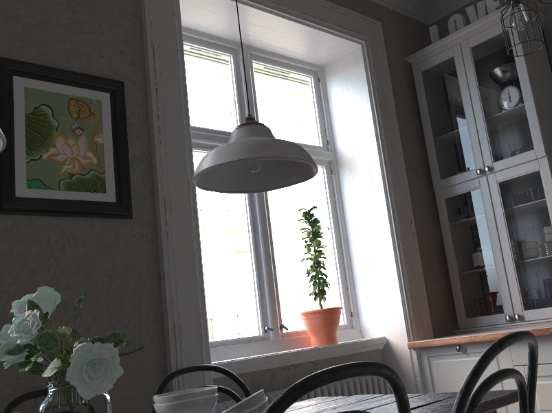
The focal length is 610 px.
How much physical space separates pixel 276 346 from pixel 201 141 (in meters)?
1.21

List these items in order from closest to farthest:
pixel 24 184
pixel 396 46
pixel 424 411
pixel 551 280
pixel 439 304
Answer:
pixel 424 411, pixel 24 184, pixel 551 280, pixel 439 304, pixel 396 46

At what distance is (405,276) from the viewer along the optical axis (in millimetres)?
3610

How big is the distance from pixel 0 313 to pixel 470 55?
2999mm

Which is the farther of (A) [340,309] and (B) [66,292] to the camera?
(A) [340,309]

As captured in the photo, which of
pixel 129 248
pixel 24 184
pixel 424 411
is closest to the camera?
pixel 424 411

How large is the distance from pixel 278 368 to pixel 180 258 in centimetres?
89

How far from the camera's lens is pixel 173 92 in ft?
9.39

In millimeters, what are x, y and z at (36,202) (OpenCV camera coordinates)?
(-894, -15, 2372)

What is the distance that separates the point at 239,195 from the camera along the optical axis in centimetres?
809

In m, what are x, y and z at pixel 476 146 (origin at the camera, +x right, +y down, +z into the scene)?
(1.25, -0.38, 3.71)

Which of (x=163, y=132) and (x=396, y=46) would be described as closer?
(x=163, y=132)

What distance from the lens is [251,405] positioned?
158 cm

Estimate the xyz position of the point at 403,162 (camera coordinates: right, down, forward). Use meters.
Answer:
(0.82, -0.28, 3.85)

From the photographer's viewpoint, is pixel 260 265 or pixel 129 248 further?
pixel 260 265

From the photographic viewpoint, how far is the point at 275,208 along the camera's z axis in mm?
8422

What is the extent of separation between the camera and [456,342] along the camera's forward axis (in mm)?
3189

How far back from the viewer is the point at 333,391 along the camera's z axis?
127 inches

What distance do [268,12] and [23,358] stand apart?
2592 millimetres

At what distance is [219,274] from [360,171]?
13.3ft

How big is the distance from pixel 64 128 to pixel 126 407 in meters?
1.12

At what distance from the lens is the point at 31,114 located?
2.45m

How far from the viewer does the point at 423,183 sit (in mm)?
3998
